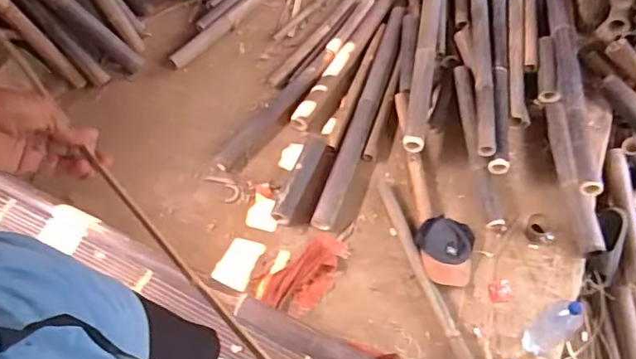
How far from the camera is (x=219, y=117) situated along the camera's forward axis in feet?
6.697

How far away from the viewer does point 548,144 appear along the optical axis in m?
1.937

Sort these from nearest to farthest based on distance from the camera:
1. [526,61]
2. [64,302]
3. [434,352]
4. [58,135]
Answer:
[64,302]
[58,135]
[434,352]
[526,61]

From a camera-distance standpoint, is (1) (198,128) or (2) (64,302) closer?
(2) (64,302)

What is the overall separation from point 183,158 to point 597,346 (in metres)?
1.560

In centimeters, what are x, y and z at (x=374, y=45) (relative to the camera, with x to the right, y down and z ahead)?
(22.3, -52.6, 212.3)

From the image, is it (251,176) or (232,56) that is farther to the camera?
(232,56)

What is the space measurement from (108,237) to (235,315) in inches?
16.27

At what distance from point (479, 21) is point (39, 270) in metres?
1.979

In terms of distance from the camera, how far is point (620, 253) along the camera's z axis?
1830 mm

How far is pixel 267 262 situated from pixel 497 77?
3.438ft

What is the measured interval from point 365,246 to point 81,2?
134.2 cm

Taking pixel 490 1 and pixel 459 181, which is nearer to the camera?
pixel 459 181

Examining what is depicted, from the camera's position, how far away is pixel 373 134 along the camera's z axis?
197.2 centimetres

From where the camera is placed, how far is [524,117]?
6.351 feet

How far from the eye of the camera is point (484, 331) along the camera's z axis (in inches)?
64.87

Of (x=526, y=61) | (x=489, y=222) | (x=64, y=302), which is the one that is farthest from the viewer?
(x=526, y=61)

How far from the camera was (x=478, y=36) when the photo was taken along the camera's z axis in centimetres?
207.3

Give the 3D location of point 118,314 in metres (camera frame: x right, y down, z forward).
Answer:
(-0.205, 0.139, 0.557)

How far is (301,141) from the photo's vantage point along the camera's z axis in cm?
197.5

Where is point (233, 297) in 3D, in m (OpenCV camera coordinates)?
(-0.213, 0.298, 1.369)

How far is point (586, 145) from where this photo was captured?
176.5 centimetres

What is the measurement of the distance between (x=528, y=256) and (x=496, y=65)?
70.3cm
